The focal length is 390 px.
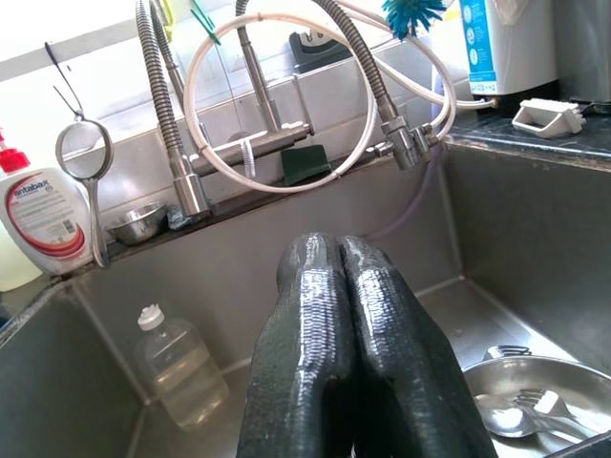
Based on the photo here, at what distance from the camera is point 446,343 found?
6.5cm

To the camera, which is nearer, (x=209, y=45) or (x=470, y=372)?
(x=470, y=372)

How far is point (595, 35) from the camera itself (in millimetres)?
354

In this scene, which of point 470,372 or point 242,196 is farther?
point 242,196

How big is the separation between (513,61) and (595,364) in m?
0.338

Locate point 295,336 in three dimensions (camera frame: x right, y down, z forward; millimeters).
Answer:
(-2, 17, 60)

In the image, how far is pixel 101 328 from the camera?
518mm

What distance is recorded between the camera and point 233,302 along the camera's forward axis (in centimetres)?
54.6

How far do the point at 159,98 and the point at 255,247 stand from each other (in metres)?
0.254

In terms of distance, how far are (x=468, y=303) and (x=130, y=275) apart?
18.60 inches

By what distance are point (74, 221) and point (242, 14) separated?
33.8 cm

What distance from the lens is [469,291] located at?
1.842 feet

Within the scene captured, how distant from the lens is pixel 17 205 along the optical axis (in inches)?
18.38

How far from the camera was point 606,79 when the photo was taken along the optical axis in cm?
35.7

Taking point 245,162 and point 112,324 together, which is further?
point 112,324

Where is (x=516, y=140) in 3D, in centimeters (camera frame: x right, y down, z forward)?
(21.2, -8.8, 38.3)

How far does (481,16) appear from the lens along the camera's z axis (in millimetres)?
437

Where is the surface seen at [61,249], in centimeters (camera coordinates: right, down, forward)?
(-31.8, 2.9, 48.6)

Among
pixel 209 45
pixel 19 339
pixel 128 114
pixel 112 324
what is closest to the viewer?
pixel 19 339

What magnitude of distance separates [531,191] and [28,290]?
0.606m

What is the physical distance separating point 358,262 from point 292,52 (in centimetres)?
57.3

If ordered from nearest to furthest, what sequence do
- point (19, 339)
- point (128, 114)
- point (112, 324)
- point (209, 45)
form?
point (19, 339), point (209, 45), point (112, 324), point (128, 114)

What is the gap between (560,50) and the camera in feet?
1.335
